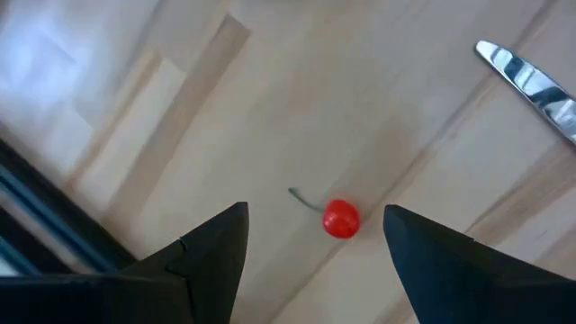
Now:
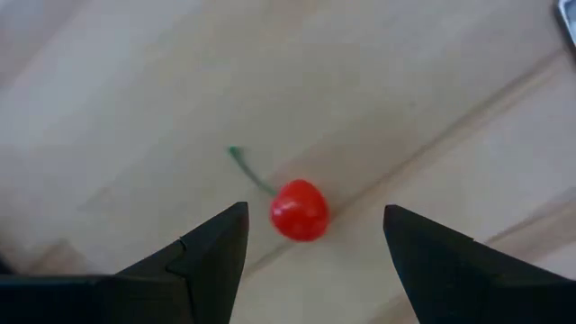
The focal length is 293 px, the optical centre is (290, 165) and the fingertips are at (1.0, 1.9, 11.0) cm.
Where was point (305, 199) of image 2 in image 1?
[342, 211]
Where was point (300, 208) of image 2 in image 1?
[340, 218]
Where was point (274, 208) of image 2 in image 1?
[324, 221]
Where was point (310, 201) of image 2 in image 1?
[346, 212]
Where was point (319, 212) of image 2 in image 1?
[354, 219]
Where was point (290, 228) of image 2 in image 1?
[337, 232]
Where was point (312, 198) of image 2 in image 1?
[347, 210]
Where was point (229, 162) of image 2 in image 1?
[289, 197]
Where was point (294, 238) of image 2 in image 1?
[341, 238]
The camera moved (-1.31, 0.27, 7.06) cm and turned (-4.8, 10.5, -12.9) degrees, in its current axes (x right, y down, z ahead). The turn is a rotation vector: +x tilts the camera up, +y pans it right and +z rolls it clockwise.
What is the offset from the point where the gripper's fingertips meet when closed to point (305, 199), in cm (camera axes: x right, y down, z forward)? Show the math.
In image 1: (342, 211)
Lens distortion: small
Without the rotation = (342, 211) rotated by (4.8, -10.5, 12.9) degrees = (279, 190)
Parallax in x = 279 - 305 = -26 px
Pixels from centre = 279 - 290 = -11 px
Depth = (focal length · move right - pixels from centre · move ahead) / parallax = (293 · (-1.31) - (-11) · 7.06) / (-26) = (-383.83 - (-77.66)) / (-26) = -306.17 / (-26) = 11.8 cm
Right of the camera = (x - centre x) · depth / focal length = (305 - 290) · 11.8 / 293 = 0.6 cm
Down from the camera = (y - centre y) · depth / focal length = (199 - 165) · 11.8 / 293 = 1.4 cm
From the fingertips = (right, down, depth) - fingertips = (0.6, 1.4, 11.8) - (1.0, 1.9, 11.0) = (-0.4, -0.5, 0.8) cm
Between the fingers? maybe
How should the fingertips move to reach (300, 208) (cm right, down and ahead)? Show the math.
In image 1: (340, 218)
Lens distortion: small
Without the rotation = (340, 218) rotated by (4.8, -10.5, 12.9) degrees = (276, 196)
Parallax in x = 276 - 300 = -24 px
Pixels from centre = 276 - 290 = -14 px
Depth = (focal length · move right - pixels from centre · move ahead) / parallax = (293 · (-1.31) - (-14) · 7.06) / (-24) = (-383.83 - (-98.84)) / (-24) = -284.99 / (-24) = 11.9 cm
Right of the camera = (x - centre x) · depth / focal length = (300 - 290) · 11.9 / 293 = 0.4 cm
Down from the camera = (y - centre y) · depth / focal length = (208 - 165) · 11.9 / 293 = 1.7 cm
From the fingertips = (right, down, depth) - fingertips = (0.4, 1.7, 11.9) - (1.0, 1.9, 11.0) = (-0.6, -0.2, 0.9) cm
Between the fingers? maybe
